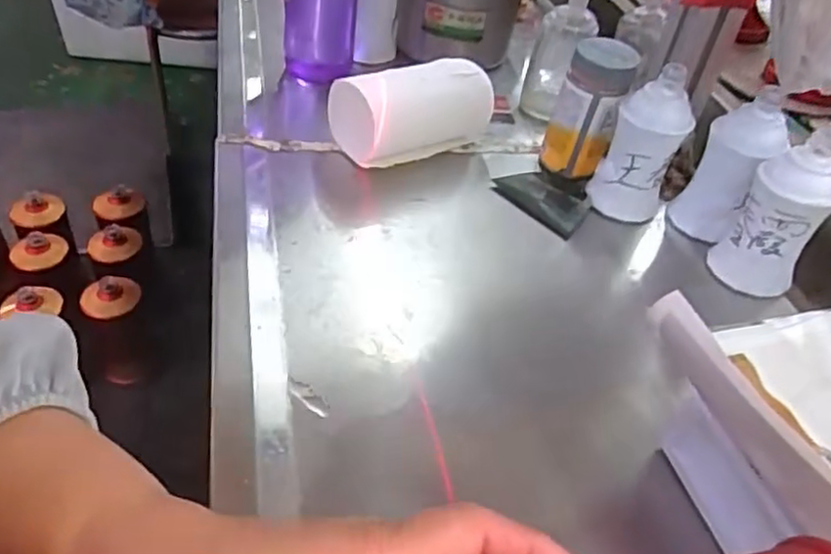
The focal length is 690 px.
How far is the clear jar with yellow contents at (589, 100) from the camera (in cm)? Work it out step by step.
Endpoints: (614, 38), (563, 177)
Real size ≈ 12.5 cm
Apparent size = √((614 - 563)² + (177 - 38)²) = 148 px
Distance = focal length × real size / apparent size = 690 × 12.5 / 148 = 58.3 cm
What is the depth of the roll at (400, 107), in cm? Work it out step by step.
Endpoints: (329, 128), (494, 97)
Real size ≈ 14.7 cm
Apparent size = √((494 - 329)² + (128 - 97)²) = 168 px
Distance = focal length × real size / apparent size = 690 × 14.7 / 168 = 60.4 cm
